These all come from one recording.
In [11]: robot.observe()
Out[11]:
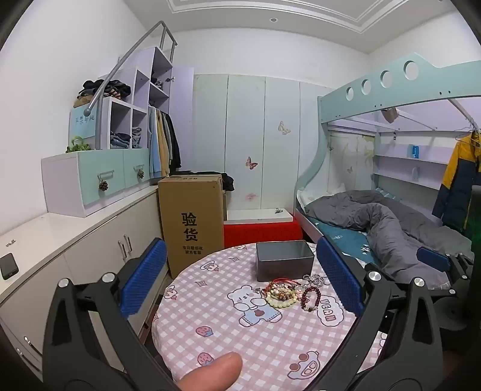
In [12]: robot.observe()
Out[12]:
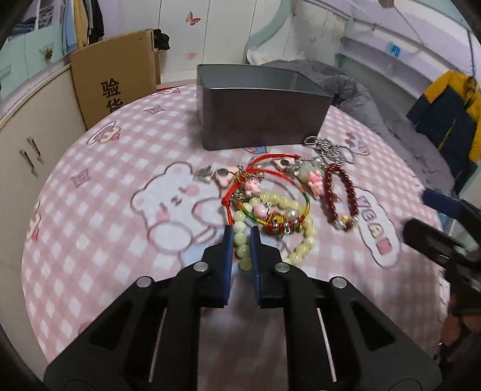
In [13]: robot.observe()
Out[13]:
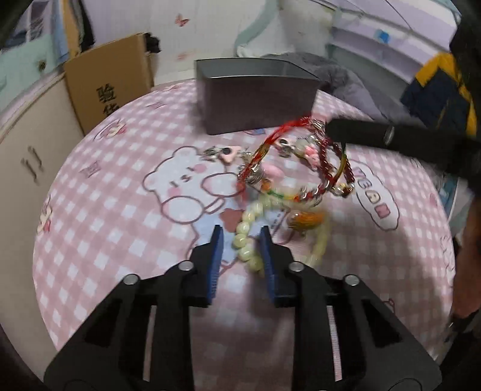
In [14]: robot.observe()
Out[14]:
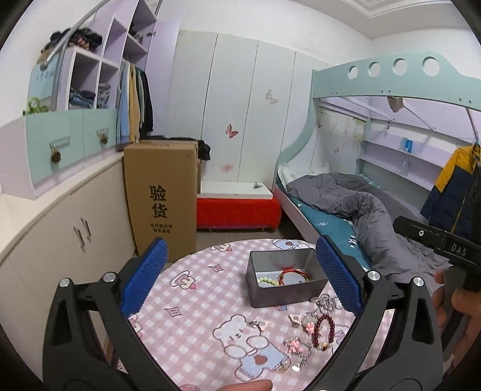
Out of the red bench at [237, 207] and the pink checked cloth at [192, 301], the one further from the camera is the red bench.
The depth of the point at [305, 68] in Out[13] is 1.14 m.
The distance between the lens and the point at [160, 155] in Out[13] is 0.18 m.
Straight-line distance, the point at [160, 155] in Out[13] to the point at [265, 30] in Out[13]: 1.85 m.
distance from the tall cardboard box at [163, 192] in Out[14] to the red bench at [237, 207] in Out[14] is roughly 0.69 m
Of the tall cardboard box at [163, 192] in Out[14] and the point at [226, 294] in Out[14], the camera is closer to the point at [226, 294] in Out[14].
